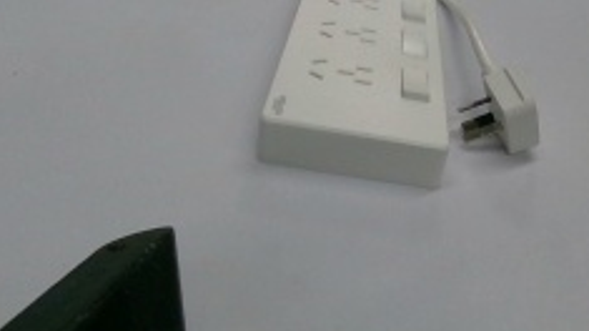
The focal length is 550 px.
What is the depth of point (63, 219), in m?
0.21
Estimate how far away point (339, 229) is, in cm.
23.1
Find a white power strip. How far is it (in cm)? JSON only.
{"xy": [354, 121], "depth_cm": 24.5}
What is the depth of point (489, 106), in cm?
30.0
